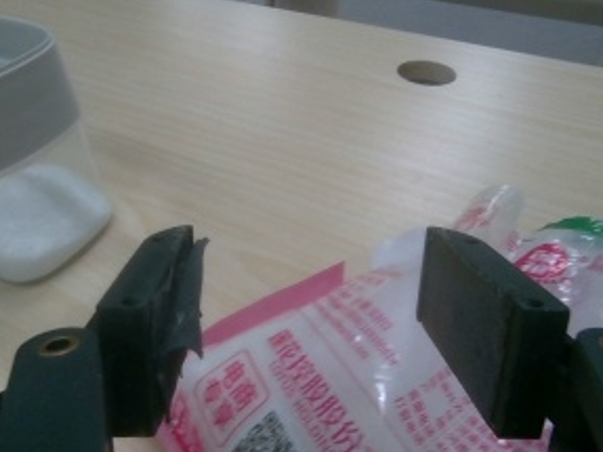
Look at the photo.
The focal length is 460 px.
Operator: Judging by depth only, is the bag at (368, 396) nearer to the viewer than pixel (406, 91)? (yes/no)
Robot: yes
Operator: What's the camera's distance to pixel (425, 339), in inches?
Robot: 5.7 in
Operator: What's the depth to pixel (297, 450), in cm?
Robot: 12.3 cm
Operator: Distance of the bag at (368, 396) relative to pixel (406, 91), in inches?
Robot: 11.9 in
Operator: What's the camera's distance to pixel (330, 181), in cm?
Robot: 28.9 cm
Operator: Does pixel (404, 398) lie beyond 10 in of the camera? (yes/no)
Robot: no
